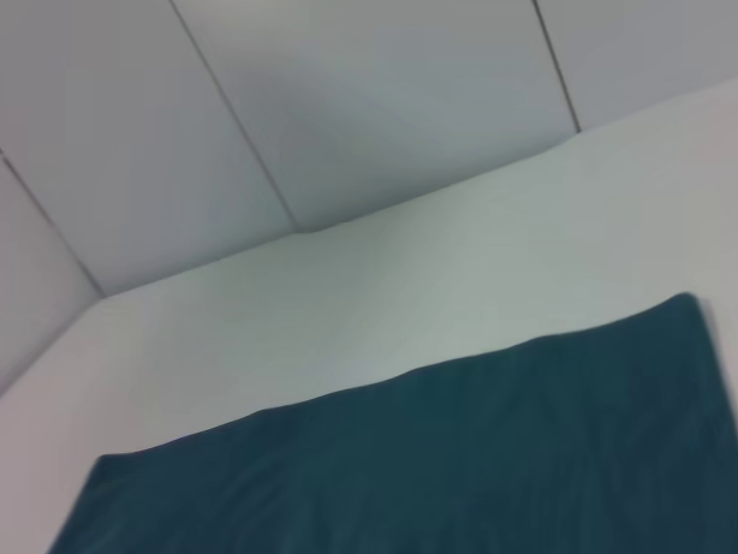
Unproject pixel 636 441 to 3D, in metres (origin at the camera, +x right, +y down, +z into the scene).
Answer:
(0.152, 0.094, 0.415)

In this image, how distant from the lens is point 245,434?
61.4cm

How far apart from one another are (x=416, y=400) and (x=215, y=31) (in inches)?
21.65

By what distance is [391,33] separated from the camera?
2.657 feet

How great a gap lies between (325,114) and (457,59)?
0.177 meters

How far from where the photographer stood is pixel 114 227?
1.090m

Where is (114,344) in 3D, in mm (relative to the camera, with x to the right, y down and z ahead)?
(-332, 88, 962)

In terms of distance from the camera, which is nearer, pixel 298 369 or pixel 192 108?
pixel 298 369

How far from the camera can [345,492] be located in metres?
0.492

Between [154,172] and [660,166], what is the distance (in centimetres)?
65.8

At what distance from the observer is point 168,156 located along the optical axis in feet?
3.254

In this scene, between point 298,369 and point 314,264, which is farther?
point 314,264

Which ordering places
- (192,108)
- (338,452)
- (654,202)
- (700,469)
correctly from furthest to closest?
(192,108) → (654,202) → (338,452) → (700,469)

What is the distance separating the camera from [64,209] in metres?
1.100

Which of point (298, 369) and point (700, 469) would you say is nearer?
point (700, 469)

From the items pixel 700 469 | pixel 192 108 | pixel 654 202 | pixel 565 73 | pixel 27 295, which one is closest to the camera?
pixel 700 469

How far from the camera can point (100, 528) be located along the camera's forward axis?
59.3 cm

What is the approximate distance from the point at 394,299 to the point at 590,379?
0.258m

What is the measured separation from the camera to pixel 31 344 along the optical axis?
3.500 ft

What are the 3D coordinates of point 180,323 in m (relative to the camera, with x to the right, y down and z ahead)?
(-0.234, 0.058, 0.912)

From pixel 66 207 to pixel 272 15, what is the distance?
1.526 ft

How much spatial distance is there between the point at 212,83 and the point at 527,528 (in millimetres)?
697

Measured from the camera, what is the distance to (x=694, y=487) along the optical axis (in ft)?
1.221
